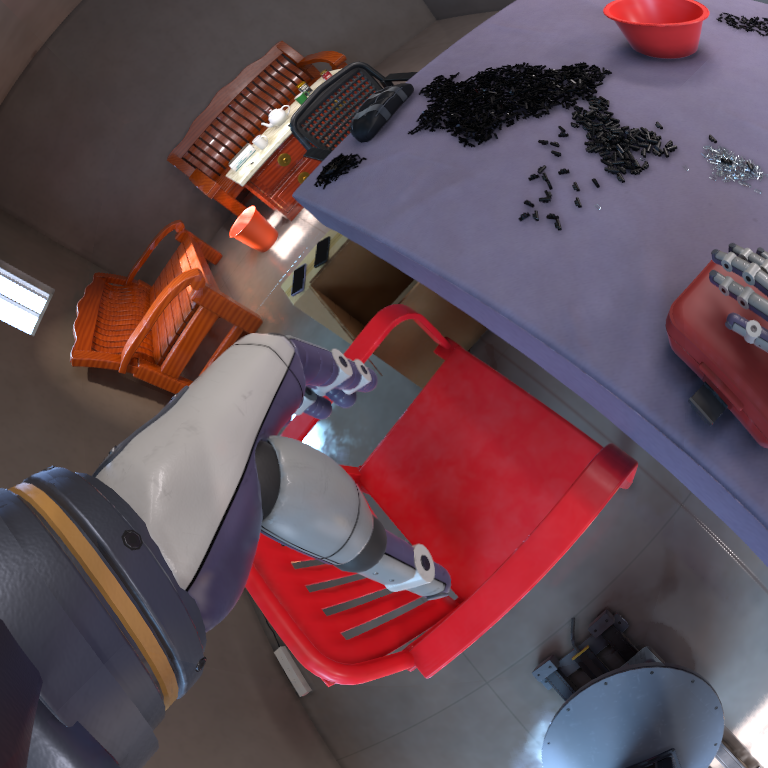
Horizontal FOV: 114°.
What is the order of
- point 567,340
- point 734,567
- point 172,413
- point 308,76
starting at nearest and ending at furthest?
point 172,413 < point 567,340 < point 734,567 < point 308,76

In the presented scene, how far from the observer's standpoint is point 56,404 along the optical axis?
1530mm

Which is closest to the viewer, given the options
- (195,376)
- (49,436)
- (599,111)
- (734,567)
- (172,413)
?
(172,413)

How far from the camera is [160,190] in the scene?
3.079 meters

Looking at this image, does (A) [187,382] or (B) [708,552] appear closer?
(B) [708,552]

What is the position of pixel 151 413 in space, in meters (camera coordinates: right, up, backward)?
(-1.523, -0.193, -2.199)

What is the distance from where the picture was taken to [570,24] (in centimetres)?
71.6

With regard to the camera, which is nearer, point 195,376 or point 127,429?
point 127,429

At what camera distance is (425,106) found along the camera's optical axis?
90.6 centimetres

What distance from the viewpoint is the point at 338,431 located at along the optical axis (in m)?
1.649

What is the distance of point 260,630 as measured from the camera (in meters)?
1.464

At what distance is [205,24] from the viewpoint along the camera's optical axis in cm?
223.0

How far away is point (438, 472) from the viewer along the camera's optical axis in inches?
34.03

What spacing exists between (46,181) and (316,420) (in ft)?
12.999

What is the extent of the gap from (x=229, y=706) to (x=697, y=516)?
66.93 inches

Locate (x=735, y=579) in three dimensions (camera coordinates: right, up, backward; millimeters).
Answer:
(968, -538, -641)

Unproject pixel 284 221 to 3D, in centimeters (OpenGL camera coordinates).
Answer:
(-78.0, 127.4, -276.5)

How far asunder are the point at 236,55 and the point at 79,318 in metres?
2.913

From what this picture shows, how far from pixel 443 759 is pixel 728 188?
1693mm

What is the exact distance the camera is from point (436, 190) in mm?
724

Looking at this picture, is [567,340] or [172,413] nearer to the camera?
[172,413]

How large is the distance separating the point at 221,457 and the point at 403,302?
42.26 inches

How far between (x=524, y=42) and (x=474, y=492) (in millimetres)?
1304
